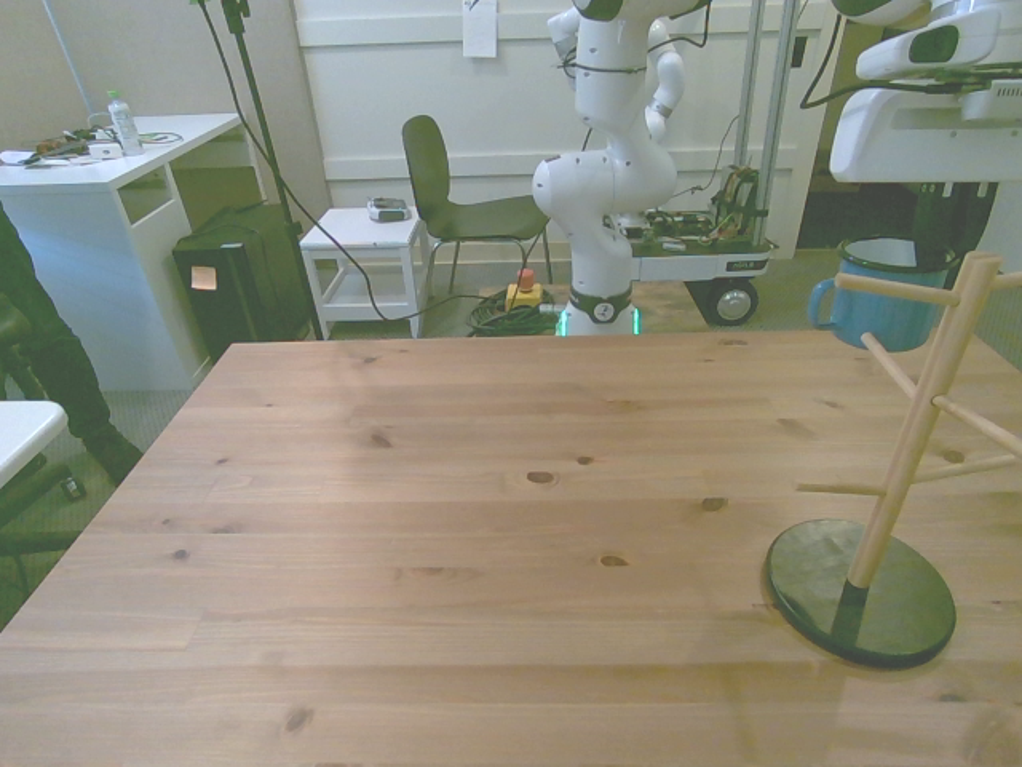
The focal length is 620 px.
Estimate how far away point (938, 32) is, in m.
0.444
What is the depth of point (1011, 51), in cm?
43.6
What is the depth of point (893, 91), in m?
0.466
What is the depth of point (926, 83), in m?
0.459
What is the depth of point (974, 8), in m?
0.441
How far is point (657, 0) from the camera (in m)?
0.810
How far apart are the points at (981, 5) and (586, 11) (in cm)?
49.4
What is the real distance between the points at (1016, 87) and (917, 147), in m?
0.069
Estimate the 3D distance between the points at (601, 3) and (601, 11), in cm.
1.4
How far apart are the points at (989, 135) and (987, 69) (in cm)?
4.9
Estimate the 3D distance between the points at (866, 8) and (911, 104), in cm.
10.6
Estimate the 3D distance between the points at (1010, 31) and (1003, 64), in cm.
2.1
